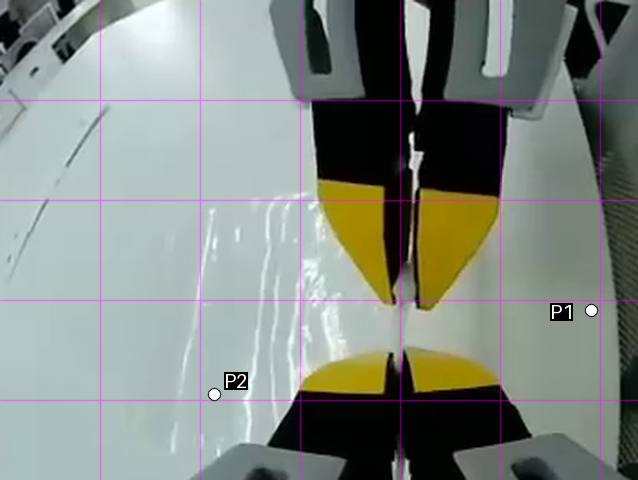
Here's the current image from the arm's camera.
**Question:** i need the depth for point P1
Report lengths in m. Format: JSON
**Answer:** {"answer_m": 0.15}

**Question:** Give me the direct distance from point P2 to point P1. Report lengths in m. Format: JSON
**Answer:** {"answer_m": 0.21}

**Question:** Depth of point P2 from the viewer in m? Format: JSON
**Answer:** {"answer_m": 0.20}

